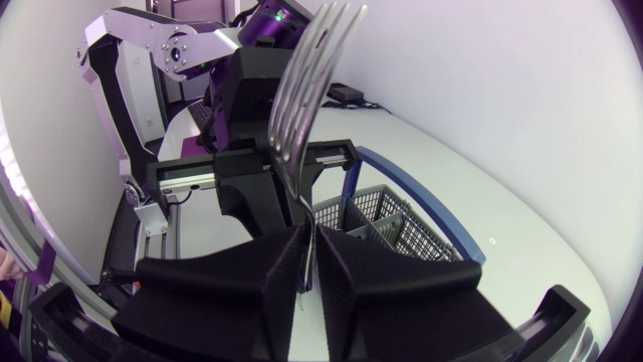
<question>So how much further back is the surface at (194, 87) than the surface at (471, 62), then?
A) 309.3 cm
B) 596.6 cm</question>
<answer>A) 309.3 cm</answer>
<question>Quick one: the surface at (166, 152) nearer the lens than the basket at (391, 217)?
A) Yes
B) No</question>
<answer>B) No</answer>
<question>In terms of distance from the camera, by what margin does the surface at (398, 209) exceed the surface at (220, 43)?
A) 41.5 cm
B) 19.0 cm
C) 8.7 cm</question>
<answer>B) 19.0 cm</answer>
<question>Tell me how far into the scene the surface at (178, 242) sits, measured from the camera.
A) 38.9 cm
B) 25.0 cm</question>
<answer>A) 38.9 cm</answer>
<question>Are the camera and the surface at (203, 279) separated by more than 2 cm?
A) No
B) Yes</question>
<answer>B) Yes</answer>
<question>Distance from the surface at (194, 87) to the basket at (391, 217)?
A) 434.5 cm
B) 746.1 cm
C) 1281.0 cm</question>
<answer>A) 434.5 cm</answer>
